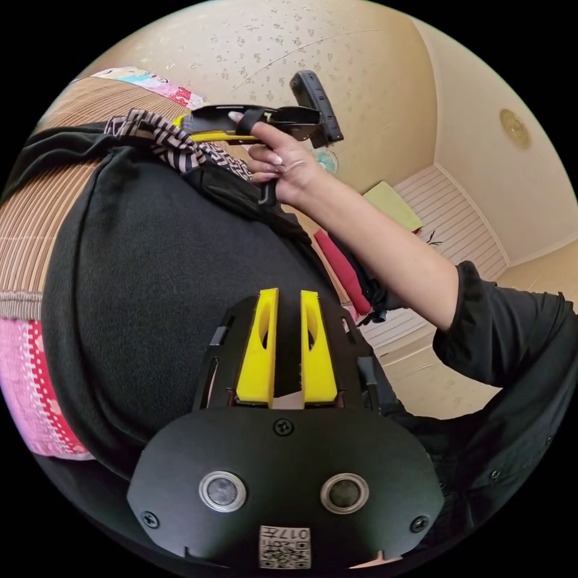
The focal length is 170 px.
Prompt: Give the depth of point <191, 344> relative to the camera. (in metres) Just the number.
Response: 0.098

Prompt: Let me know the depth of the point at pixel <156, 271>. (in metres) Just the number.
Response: 0.095

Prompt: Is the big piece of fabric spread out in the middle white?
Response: No, it is black.

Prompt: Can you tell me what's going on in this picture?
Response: A person in a dark shirt is using a hand-held black and yellow gripper over a bed with a large piece of black fabric spread on it, seen through a fisheye lens.

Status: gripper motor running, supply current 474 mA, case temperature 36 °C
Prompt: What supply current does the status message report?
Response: 474 mA

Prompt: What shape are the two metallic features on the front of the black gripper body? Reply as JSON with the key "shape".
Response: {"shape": "round"}

